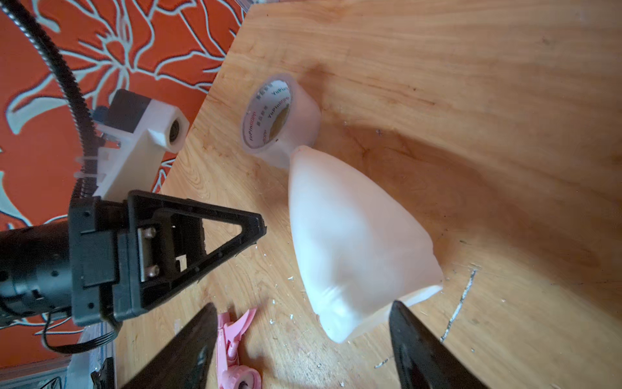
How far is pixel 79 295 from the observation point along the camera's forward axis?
0.378ft

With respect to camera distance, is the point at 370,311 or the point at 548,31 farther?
the point at 548,31

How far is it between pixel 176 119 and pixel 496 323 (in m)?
0.260

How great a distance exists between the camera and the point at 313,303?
0.418 ft

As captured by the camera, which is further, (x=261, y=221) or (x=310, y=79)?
(x=310, y=79)

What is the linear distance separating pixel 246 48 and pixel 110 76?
0.267 meters

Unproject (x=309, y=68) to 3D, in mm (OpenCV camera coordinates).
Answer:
(7, -150, 291)

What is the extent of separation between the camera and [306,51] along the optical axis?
0.304m

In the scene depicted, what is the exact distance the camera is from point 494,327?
127mm

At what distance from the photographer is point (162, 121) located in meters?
0.168

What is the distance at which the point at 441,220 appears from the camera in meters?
0.156

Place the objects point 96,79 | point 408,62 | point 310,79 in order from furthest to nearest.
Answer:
1. point 96,79
2. point 310,79
3. point 408,62

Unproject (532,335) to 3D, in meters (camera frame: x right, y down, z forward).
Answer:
(0.123, 0.073, 0.117)

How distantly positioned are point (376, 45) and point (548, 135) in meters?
0.165

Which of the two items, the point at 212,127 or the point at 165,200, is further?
the point at 212,127

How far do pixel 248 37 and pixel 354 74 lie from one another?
0.297m

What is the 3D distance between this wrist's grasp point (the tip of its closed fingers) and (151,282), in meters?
0.089

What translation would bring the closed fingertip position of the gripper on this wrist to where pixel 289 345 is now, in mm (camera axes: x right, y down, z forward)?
(-15, 87, 111)

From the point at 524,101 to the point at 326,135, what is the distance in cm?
15.8

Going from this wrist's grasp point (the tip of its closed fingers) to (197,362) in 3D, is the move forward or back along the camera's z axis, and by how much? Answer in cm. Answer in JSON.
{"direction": "back", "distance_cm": 1.7}

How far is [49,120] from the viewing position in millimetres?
397

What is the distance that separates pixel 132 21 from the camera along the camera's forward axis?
40.5 cm

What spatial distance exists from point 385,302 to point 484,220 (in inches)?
3.51

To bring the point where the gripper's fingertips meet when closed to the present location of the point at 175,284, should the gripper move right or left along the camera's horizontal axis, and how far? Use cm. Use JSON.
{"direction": "left", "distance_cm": 7.7}

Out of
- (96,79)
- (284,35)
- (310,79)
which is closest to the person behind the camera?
(310,79)

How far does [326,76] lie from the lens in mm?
266

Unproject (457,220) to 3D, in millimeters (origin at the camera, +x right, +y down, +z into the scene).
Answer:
(106, 20, 150)
